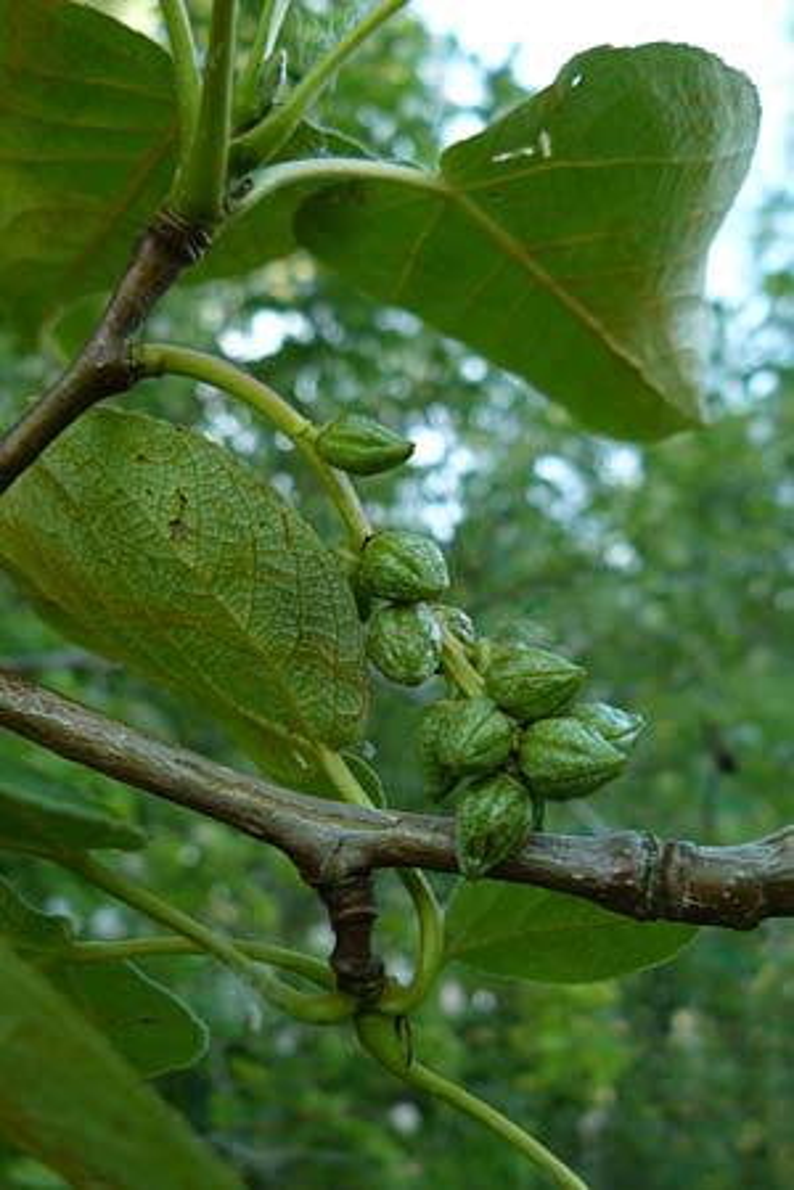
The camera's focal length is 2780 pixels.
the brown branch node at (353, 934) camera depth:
24.4 cm
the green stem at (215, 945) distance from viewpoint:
24.4 cm
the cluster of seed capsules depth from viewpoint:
23.6 cm
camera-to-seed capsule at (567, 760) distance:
23.5 cm
